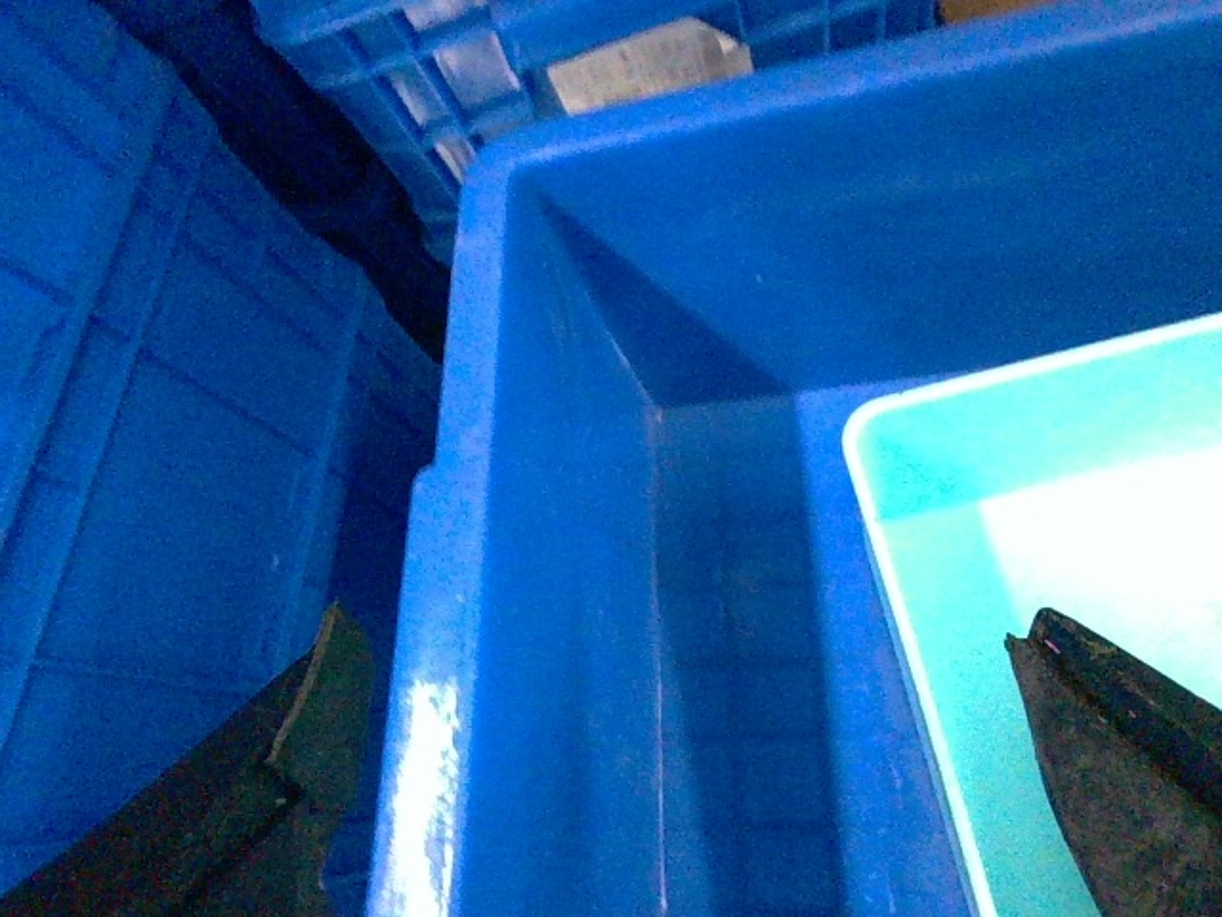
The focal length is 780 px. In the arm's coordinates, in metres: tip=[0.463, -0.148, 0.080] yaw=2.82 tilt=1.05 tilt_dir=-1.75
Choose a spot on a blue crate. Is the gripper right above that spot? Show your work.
Blue crate: at (434, 77)
Spot straight below the gripper: (814, 809)
Gap right in the picture ≈ -0.127 m
Gap up in the picture ≈ 0.318 m
Picture right, in the arm's axes = (cos(yaw), sin(yaw)) = (cos(2.82), sin(2.82)) = (-0.949, 0.316)
Picture up, in the arm's axes = (-sin(yaw), cos(yaw)) = (-0.316, -0.949)
Move = gap right * picture right + gap up * picture up = -0.127 * (-0.949, 0.316) + 0.318 * (-0.316, -0.949) = (0.020, -0.342) m
New position = tip + move = (0.463, -0.148) + (0.020, -0.342) = (0.483, -0.490) m
Distance to move = sqrt(0.020^2 + (-0.342)^2) = 0.343 m
Lined up (within 0.02 m)? 0.343 >= 0.02, so no
